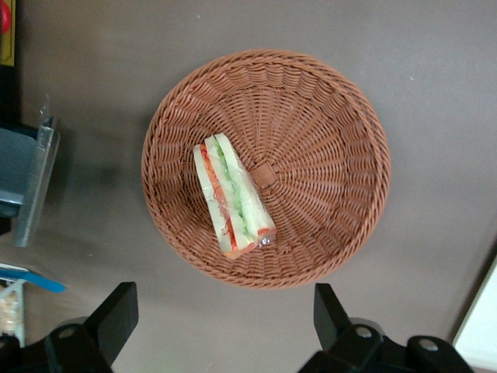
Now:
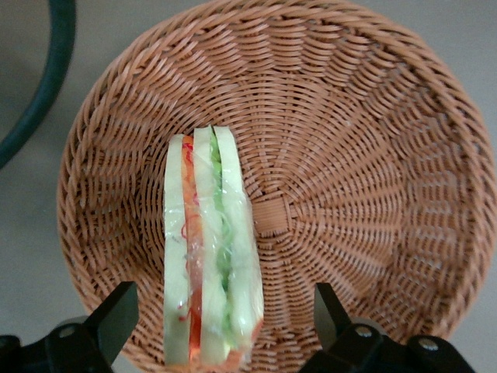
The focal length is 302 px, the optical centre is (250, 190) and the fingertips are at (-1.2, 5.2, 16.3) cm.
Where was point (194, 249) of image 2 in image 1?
[221, 202]
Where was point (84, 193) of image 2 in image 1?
[156, 174]
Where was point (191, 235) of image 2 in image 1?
[218, 196]
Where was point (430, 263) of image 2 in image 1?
[356, 204]
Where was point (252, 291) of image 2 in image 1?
[255, 214]
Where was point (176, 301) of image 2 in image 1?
[220, 226]
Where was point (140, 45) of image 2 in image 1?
[178, 90]
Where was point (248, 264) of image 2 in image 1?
[249, 202]
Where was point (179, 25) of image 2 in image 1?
[197, 76]
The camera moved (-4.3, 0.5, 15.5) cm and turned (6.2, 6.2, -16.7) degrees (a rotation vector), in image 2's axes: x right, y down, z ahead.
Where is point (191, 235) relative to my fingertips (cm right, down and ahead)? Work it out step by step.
Match in image 1: (218, 196)
Lens distortion: small, but the parallax is too slight for a reliable depth
Depth ≈ 16.7 cm
Right of the camera = (x - centre x) * depth / focal length = (191 - 250) * 16.7 / 302 = -3.3 cm
Down from the camera = (y - centre y) * depth / focal length = (235 - 190) * 16.7 / 302 = 2.5 cm
From the fingertips = (right, down, depth) - fingertips = (-3.3, 2.5, 16.7) - (-1.2, 5.2, 16.3) = (-2.1, -2.7, 0.4) cm
If I closed now, would that point be between the fingertips? no
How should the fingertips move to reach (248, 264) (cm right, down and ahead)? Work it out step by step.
Match in image 1: (249, 202)
Lens distortion: small
With the camera's turn undone = (249, 202) rotated by (-6.2, -6.2, 16.7) degrees = (208, 229)
Disparity in x = 208 - 248 = -40 px
Pixels from centre = 208 - 250 = -42 px
Depth = (focal length * move right - pixels from centre * move ahead) / disparity = (302 * (-4.3) - (-42) * 15.5) / (-40) = (-1298.6 - (-651)) / (-40) = -647.6 / (-40) = 16.2 cm
Right of the camera = (x - centre x) * depth / focal length = (248 - 250) * 16.2 / 302 = -0.1 cm
Down from the camera = (y - centre y) * depth / focal length = (264 - 190) * 16.2 / 302 = 4.0 cm
From the fingertips = (right, down, depth) - fingertips = (-0.1, 4.0, 16.2) - (-1.2, 5.2, 16.3) = (1.1, -1.2, -0.1) cm
If I closed now, would that point be between the fingertips? maybe
